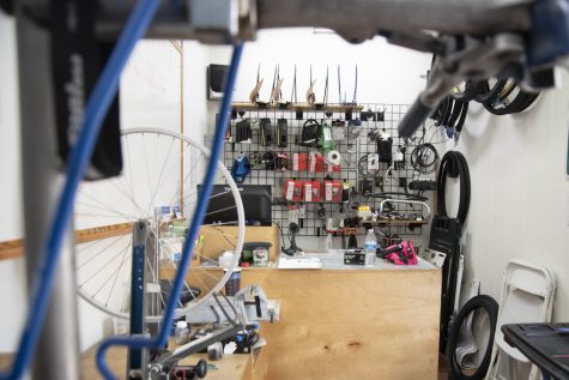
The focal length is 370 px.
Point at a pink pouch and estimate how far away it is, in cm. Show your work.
Location: (401, 253)
Opposite edges: (381, 254), (416, 253)
Apparent size = √((416 − 381)² + (254 − 253)²) = 35 px
Real size ≈ 19.2 cm
Distance from the camera = focal length × real size ÷ apparent size = 370 × 19.2 ÷ 35 = 203.0 cm
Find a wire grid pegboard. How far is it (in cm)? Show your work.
Location: (345, 173)
Opposite edges: (225, 151), (412, 173)
Apparent size = √((412 − 225)² + (173 − 151)²) = 188 px
Real size ≈ 137.9 cm
Distance from the camera = focal length × real size ÷ apparent size = 370 × 137.9 ÷ 188 = 271.4 cm
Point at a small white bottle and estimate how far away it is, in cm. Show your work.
Location: (370, 248)
Opposite edges: (369, 266), (370, 229)
Apparent size = √((370 − 369)² + (266 − 229)²) = 37 px
Real size ≈ 20.5 cm
Distance from the camera = focal length × real size ÷ apparent size = 370 × 20.5 ÷ 37 = 205.0 cm
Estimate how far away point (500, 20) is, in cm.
61.8
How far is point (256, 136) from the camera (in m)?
2.670
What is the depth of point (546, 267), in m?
1.735
